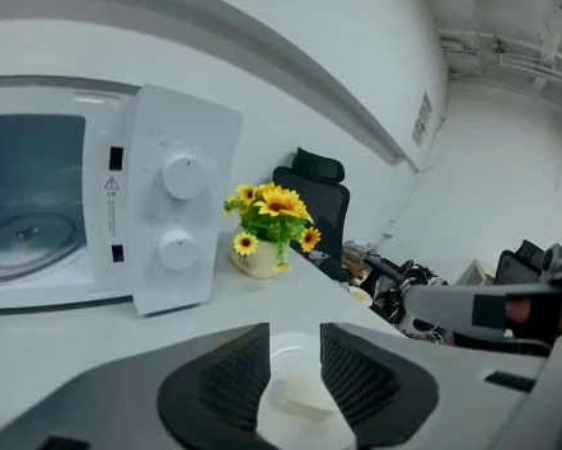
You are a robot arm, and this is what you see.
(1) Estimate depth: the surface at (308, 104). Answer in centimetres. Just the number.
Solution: 100.1
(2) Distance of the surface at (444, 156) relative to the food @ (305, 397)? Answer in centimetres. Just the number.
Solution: 298.5
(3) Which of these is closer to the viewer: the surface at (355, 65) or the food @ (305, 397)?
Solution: food @ (305, 397)
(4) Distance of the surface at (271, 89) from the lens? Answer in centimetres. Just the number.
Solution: 84.4
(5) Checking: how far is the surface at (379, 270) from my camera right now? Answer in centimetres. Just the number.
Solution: 87.8
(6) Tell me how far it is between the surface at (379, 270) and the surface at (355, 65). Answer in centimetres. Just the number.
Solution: 116.1
